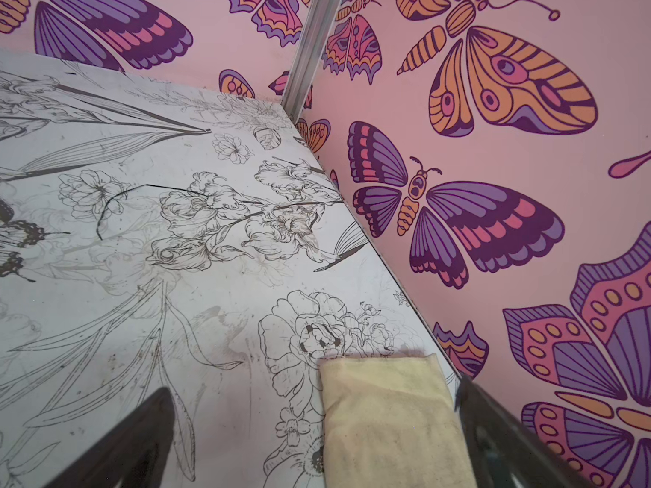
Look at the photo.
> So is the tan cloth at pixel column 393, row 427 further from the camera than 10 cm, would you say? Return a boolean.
True
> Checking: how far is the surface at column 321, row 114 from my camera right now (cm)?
55.0 cm
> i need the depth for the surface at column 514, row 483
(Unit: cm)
8.2 cm
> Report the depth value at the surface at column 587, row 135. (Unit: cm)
25.5 cm
